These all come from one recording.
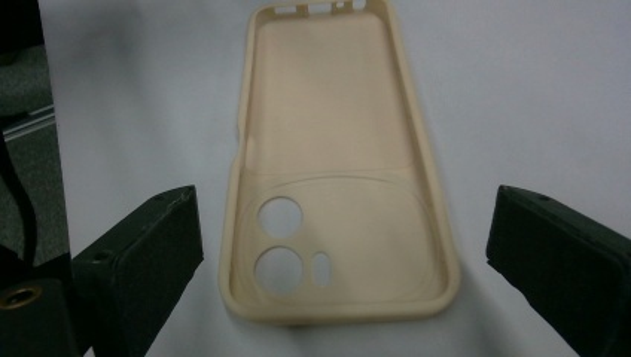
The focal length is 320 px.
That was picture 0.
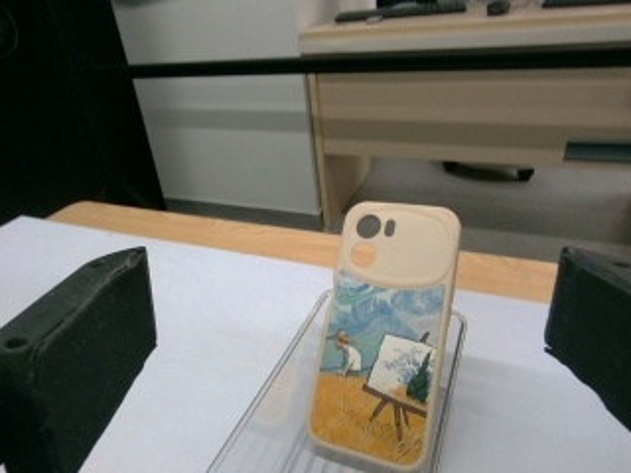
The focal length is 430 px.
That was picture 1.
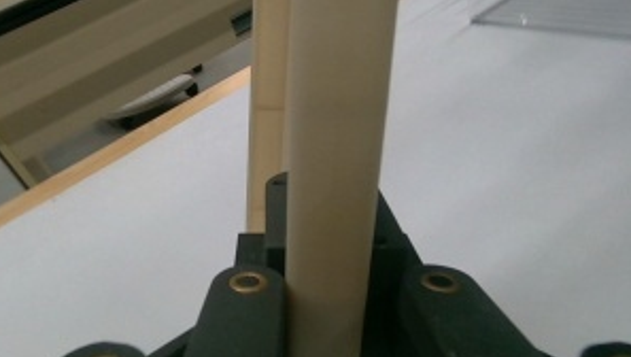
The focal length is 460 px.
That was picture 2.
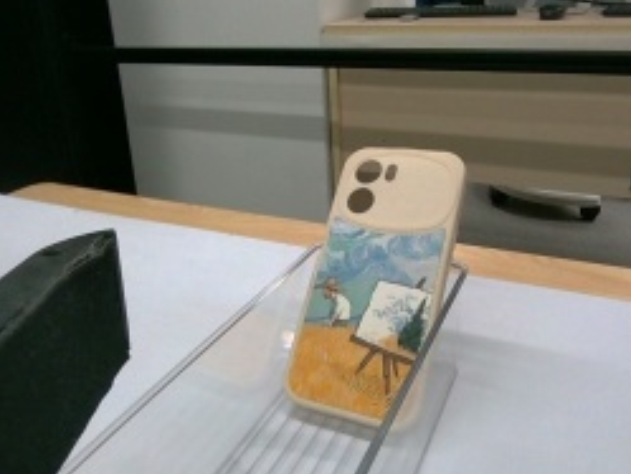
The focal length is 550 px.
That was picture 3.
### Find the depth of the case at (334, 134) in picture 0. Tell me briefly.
About 5.9 inches from the camera.

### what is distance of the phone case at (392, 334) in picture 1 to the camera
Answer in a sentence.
It's roughly 10.9 inches from the lens.

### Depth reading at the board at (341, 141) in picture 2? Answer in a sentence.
It's about 2.5 inches away.

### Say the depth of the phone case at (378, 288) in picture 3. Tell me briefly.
Roughly 12.6 inches.

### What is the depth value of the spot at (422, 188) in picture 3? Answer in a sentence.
The camera is 13.2 inches from the spot at (422, 188) in picture 3.

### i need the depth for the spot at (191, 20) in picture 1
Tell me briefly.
About 57.6 inches from the camera.

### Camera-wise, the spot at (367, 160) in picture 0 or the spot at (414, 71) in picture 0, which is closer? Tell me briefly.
the spot at (367, 160) in picture 0

